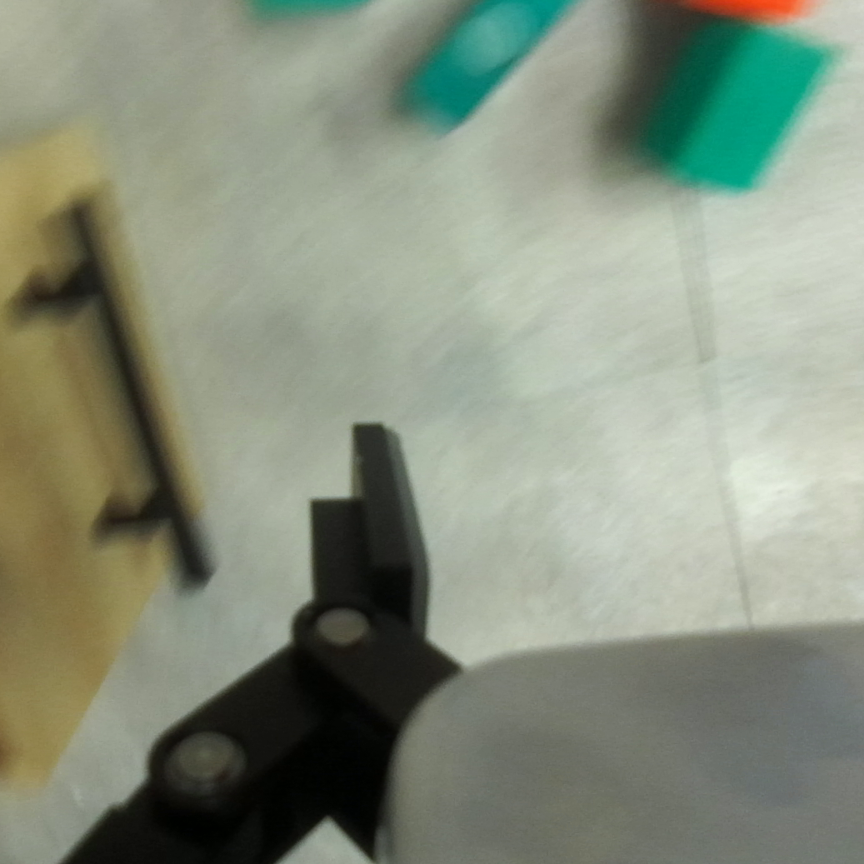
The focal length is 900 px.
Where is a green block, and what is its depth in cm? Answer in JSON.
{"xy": [747, 72], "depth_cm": 23.7}
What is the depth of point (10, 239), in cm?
26.1
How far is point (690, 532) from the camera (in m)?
0.34
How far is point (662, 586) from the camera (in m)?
0.36
